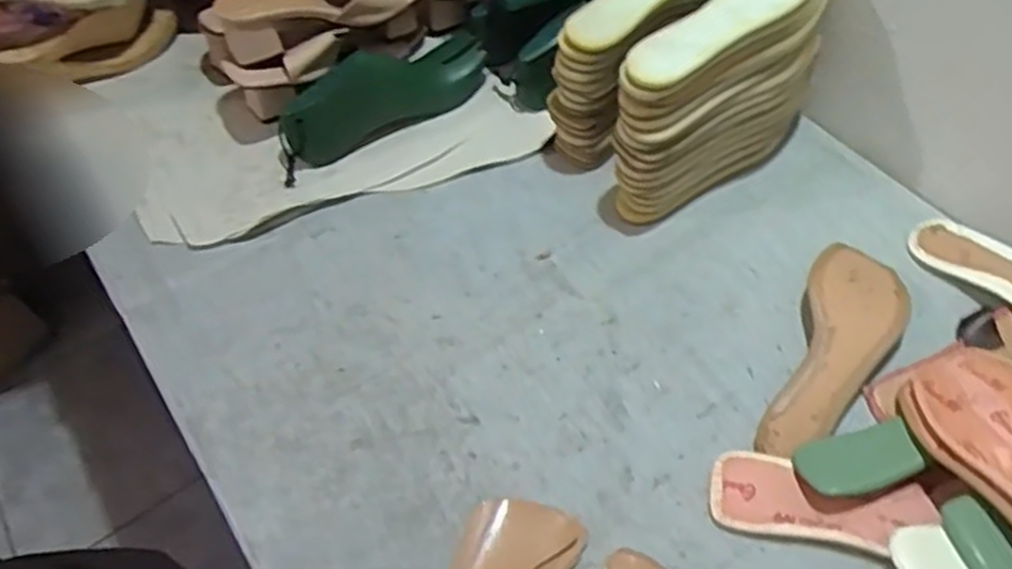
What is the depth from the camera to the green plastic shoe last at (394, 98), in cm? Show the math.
Opposite edges: (280, 135), (481, 46)
Real size parallel to the image plane ≈ 23.8 cm
Size in pixels = √((481 - 280)² + (135 - 46)²) = 220 px
Focal length ≈ 820 px
Distance from the camera = focal length · real size / size in pixels = 820 · 23.8 / 220 = 88.7 cm
